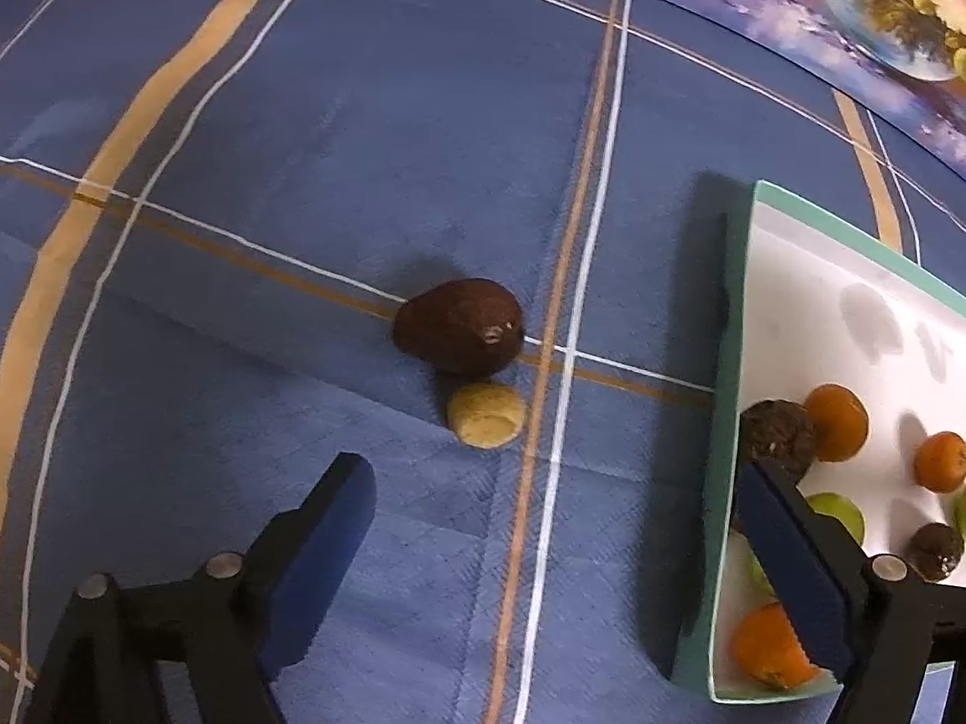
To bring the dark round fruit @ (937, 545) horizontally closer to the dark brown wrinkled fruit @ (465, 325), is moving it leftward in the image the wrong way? no
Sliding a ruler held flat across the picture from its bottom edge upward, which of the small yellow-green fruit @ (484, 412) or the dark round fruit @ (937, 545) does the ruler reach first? the dark round fruit
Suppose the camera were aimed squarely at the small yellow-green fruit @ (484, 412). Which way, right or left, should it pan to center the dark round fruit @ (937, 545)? right
